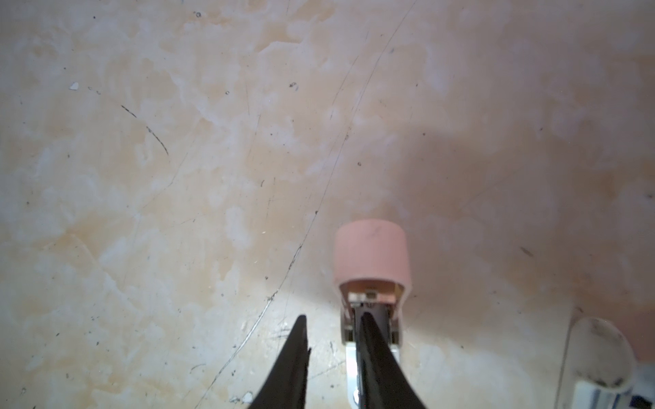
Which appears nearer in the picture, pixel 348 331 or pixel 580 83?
pixel 348 331

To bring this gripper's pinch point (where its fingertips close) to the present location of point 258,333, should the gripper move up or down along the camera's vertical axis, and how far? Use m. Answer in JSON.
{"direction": "down", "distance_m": 0.023}

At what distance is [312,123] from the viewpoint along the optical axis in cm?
13.1

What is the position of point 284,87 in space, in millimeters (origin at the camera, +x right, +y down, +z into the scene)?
(-28, -62, 134)

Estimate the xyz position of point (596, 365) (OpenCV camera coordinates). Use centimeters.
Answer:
(11.2, 6.6, 9.7)

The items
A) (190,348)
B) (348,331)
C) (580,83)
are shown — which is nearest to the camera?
(348,331)

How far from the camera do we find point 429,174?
0.121 meters

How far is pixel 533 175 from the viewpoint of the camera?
11.4 cm

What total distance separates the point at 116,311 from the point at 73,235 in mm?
58

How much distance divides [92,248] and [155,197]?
2.25 inches

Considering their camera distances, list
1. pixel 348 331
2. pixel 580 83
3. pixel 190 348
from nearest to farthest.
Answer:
pixel 348 331, pixel 580 83, pixel 190 348

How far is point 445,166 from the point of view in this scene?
0.120m

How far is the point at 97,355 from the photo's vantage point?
0.151 m

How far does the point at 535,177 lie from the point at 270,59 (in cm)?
15.5

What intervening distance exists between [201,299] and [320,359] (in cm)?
7.9

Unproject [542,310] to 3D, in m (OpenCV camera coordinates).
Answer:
(0.104, 0.051, 0.113)

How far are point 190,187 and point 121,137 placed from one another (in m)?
0.060

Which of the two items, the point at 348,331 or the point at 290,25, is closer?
the point at 348,331

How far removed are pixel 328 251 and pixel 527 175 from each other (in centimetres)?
10.8

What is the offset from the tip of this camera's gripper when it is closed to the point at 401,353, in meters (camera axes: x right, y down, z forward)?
(0.038, 0.026, 0.028)

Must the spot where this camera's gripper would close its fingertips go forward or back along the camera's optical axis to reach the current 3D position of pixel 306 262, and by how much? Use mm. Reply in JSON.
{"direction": "forward", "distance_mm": 36}

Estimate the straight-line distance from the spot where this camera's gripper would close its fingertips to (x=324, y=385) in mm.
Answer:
58

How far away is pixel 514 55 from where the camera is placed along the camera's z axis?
11.6 centimetres

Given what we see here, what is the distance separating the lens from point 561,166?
0.112 metres

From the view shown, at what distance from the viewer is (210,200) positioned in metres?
0.140

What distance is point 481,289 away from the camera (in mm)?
117

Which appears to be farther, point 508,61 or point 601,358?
point 508,61
